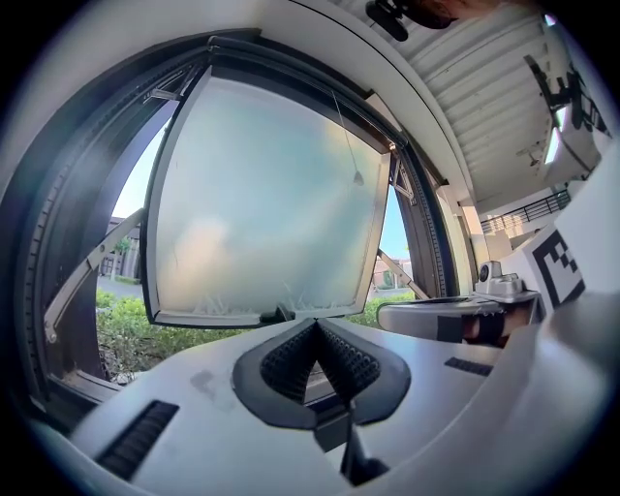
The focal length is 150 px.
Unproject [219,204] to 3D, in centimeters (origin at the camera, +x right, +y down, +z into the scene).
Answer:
(-25.2, -11.4, 34.8)

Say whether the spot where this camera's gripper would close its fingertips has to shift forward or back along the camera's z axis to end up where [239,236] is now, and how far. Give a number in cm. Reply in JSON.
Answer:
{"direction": "forward", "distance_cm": 27.7}

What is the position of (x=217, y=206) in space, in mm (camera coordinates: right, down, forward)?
(-257, -109, 347)

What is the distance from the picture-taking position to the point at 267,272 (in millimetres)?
440

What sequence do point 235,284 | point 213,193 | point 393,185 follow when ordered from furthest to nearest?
point 393,185 > point 235,284 > point 213,193

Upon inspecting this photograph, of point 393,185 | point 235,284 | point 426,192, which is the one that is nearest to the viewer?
point 235,284

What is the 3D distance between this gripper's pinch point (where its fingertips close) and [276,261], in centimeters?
36.1

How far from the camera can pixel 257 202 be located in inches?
15.67

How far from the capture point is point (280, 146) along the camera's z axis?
39.9 centimetres

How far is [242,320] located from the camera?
401 millimetres

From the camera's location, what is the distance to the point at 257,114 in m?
0.342

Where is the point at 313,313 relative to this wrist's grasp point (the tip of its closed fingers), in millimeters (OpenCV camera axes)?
(-6, 198, 417)

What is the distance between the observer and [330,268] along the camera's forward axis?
0.554m

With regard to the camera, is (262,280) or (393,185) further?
(393,185)

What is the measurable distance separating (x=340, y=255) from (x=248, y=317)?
39.4 cm

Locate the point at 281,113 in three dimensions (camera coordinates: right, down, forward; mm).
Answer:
(-103, -436, 375)

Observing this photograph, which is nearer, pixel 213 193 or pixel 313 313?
pixel 213 193

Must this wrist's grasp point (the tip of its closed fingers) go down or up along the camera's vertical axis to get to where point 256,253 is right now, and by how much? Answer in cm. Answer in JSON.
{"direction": "up", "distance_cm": 3.5}

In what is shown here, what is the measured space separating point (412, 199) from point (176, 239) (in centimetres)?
78.4

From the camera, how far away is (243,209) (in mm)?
382

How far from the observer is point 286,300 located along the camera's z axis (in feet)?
1.573

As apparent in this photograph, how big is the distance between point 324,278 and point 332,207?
0.266 metres

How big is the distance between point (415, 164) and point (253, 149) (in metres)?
0.615

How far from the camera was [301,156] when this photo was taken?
43.8cm

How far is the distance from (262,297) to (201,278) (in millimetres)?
191

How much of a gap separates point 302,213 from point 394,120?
2.432 feet

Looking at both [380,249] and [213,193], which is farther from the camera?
[380,249]
